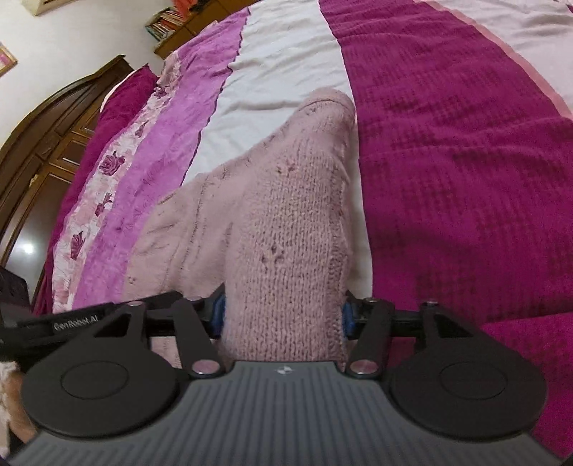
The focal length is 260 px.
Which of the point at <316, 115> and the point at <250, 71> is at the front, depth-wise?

The point at <316, 115> is closer to the camera.

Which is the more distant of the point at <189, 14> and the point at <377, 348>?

The point at <189, 14> is the more distant one.

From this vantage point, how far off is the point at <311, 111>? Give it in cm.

The camera is 20.2 cm from the point at <311, 111>.

